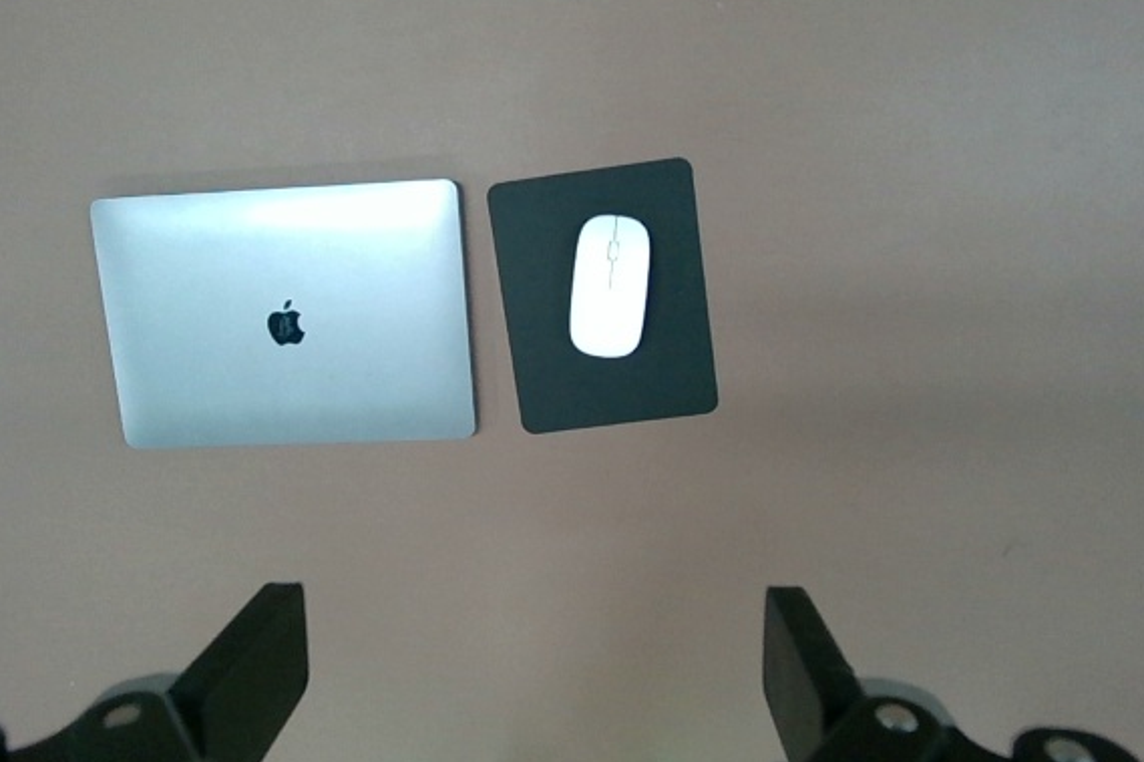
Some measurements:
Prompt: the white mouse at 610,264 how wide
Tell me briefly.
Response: Close to 57 mm.

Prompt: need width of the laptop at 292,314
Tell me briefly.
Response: I'd say 210 mm.

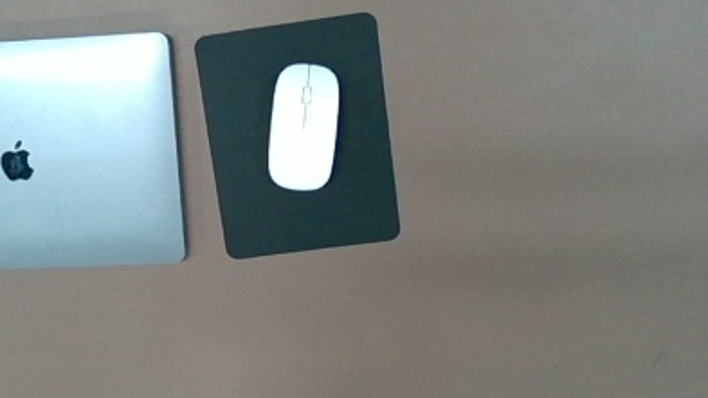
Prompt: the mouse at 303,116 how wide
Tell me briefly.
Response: Close to 57 mm.

